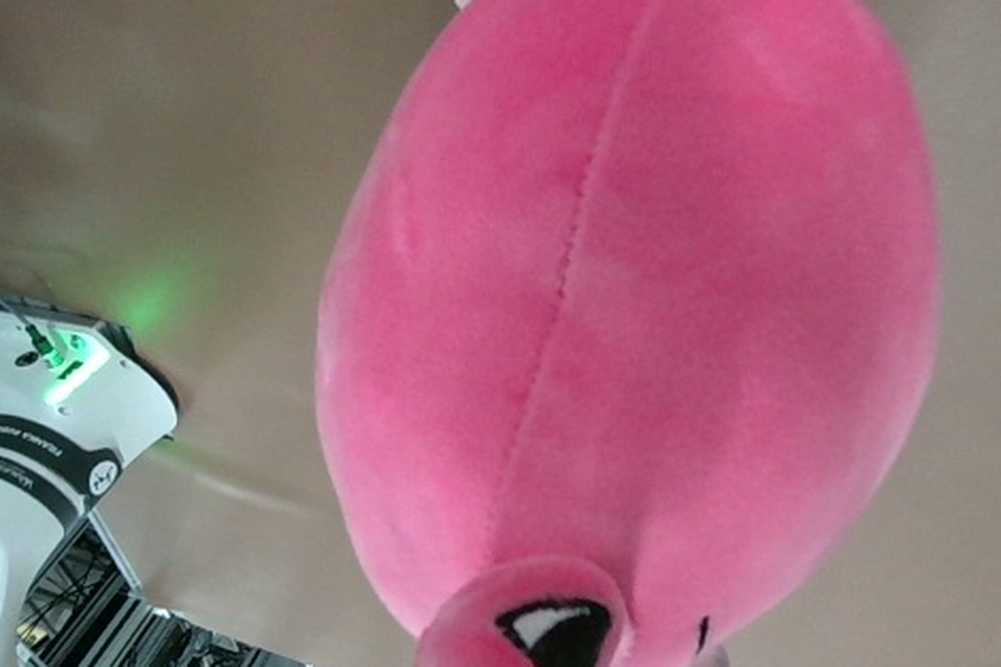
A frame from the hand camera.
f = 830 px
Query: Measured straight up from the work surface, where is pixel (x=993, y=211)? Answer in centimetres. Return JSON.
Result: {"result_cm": 0.0}
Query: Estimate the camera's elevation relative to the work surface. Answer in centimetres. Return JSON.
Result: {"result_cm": 46.3}
